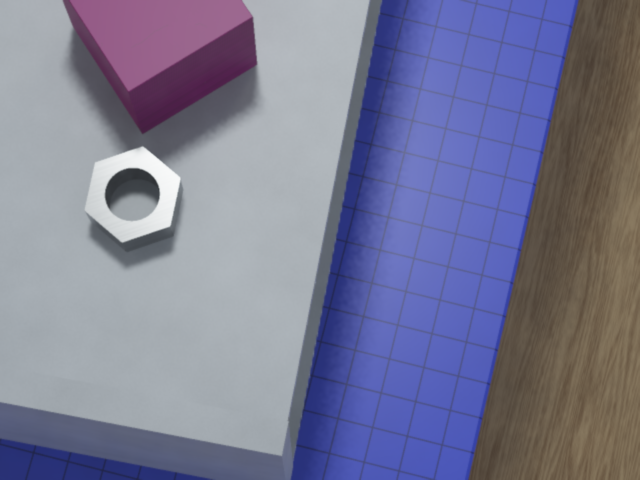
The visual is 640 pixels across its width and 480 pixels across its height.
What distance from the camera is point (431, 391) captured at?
953 millimetres

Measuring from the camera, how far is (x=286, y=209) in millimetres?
759

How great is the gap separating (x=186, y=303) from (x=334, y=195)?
0.231 metres

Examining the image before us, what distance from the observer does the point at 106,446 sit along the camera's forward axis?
861 mm

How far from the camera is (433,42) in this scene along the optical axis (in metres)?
1.001

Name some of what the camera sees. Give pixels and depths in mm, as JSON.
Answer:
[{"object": "nut", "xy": [121, 174], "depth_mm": 748}]

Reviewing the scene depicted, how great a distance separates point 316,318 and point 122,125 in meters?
0.222

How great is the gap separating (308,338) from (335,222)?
0.227 feet

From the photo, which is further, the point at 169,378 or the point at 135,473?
the point at 135,473

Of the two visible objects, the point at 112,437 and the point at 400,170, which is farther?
the point at 400,170

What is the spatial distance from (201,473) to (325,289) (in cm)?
12.5

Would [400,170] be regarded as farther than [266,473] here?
Yes

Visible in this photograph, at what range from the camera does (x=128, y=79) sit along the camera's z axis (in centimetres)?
70.7

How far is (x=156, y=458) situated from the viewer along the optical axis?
2.872ft

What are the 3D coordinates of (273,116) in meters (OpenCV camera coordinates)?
(-0.021, -0.057, 0.769)

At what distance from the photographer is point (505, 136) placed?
98.8cm

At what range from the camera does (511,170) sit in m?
0.983

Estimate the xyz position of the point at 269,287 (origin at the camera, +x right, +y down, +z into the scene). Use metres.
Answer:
(-0.023, 0.021, 0.751)
